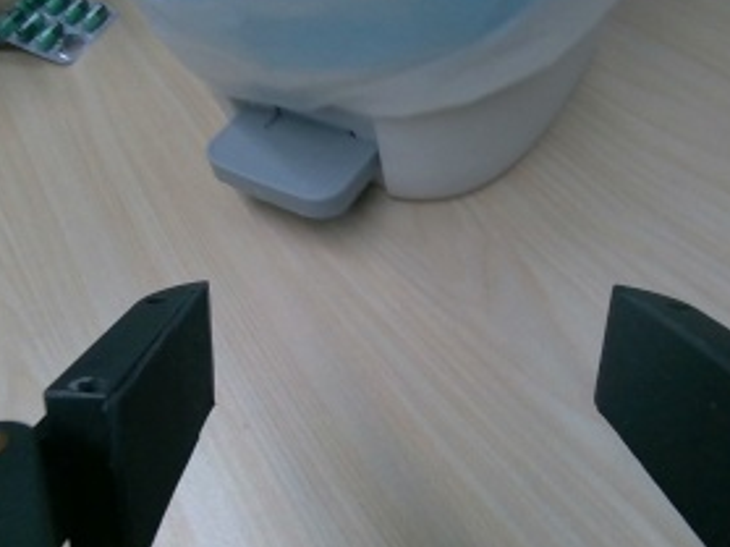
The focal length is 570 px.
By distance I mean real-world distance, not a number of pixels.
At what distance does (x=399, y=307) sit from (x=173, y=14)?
126mm

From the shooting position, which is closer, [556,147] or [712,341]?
[712,341]

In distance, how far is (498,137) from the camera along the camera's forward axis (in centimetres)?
21.9

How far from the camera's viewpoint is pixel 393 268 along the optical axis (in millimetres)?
225

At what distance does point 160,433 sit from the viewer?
76 mm

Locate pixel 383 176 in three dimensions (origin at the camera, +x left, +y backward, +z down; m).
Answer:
(-0.007, -0.238, -0.040)

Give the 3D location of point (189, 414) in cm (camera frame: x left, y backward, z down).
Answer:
(2.7, -8.6, 2.2)

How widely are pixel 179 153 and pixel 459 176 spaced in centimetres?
13.8

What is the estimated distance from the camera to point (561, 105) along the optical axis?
0.830ft

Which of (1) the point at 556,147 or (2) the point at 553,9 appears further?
(1) the point at 556,147

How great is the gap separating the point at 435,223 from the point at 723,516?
171 millimetres

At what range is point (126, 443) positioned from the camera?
66mm

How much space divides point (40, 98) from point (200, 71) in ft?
0.520

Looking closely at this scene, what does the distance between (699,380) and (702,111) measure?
0.222 meters

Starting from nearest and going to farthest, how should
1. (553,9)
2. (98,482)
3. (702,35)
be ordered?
(98,482), (553,9), (702,35)

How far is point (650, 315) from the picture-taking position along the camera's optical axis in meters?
0.087

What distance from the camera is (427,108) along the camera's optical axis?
186 mm

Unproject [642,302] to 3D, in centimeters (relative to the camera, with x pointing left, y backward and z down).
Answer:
(-4.3, -8.9, 0.4)

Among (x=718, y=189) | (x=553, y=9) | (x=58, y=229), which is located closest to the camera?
(x=553, y=9)

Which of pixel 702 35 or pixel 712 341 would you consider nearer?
pixel 712 341

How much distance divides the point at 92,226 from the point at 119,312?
5.3 cm

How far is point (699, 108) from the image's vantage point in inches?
9.97

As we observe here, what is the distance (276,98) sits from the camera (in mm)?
212
